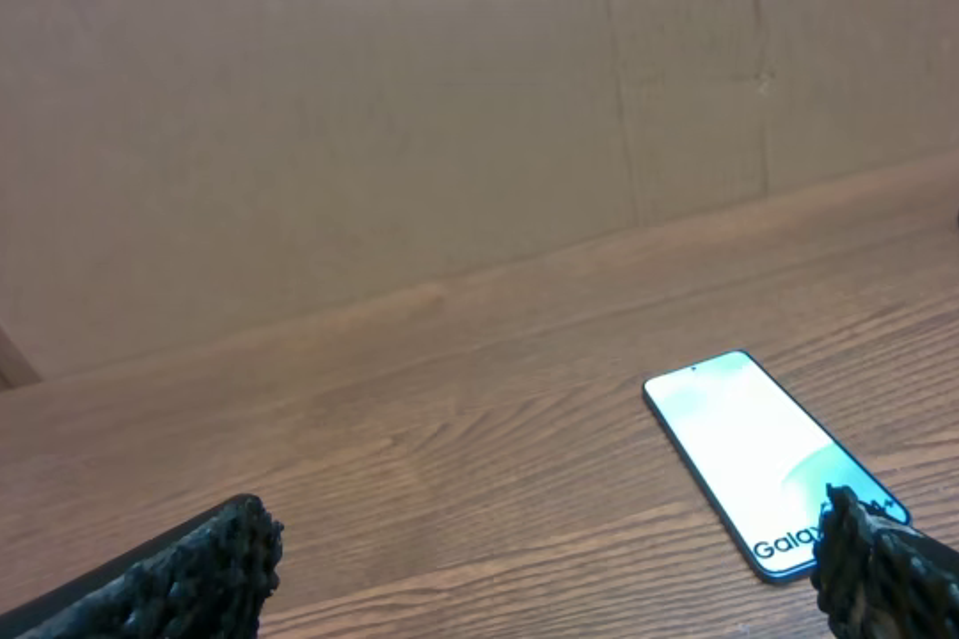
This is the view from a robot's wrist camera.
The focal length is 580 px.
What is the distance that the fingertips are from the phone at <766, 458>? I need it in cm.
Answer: 24.1 cm
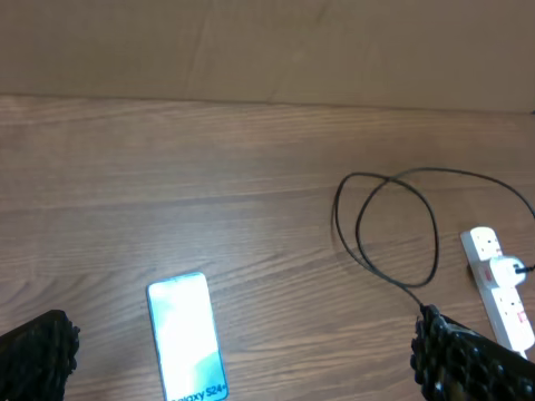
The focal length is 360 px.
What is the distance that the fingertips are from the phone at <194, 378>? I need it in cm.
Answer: 39.6 cm
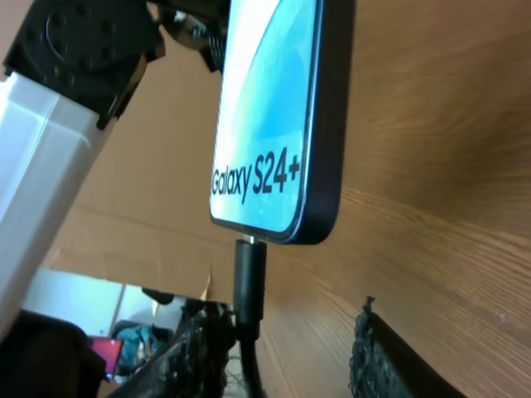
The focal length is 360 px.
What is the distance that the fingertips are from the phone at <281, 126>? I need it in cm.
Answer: 5.3 cm
